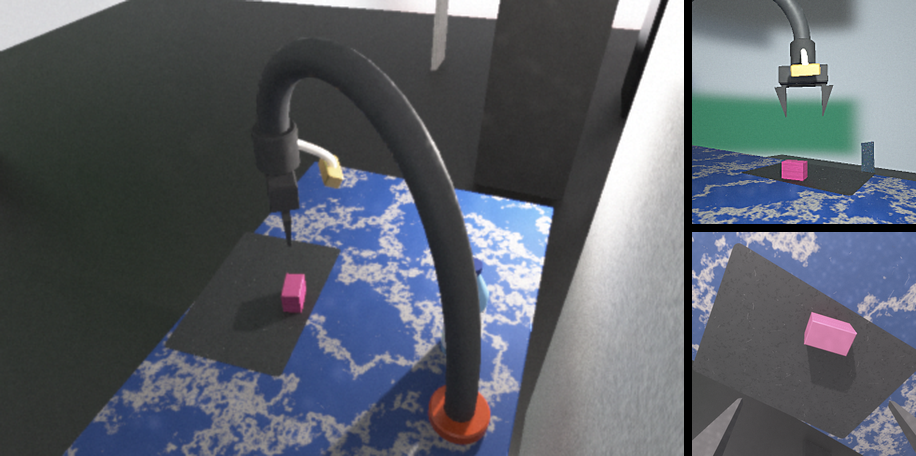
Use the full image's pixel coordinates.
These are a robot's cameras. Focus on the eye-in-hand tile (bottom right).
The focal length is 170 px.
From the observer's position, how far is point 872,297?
0.24 meters

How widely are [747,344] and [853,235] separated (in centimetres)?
21.2

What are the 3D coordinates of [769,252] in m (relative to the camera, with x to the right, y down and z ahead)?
(-0.045, -0.119, 0.219)

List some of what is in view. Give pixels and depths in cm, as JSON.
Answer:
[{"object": "block", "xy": [829, 334], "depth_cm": 21.7}]

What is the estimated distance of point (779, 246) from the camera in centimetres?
21.6

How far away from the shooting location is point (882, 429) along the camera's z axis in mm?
346

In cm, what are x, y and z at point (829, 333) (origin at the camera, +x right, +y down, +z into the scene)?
(3.2, -1.3, 21.7)

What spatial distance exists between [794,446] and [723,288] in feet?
5.79

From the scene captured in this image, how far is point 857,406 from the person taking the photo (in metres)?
0.32

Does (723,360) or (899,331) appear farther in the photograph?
(723,360)

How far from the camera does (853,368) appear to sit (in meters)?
0.29

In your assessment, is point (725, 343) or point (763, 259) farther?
point (725, 343)

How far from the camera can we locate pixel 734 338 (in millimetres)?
269

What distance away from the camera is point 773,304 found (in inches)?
9.67

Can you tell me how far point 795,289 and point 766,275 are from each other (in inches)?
1.72

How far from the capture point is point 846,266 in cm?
22.5

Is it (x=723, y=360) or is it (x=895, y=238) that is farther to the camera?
(x=723, y=360)

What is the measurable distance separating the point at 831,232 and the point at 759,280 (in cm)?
10.8
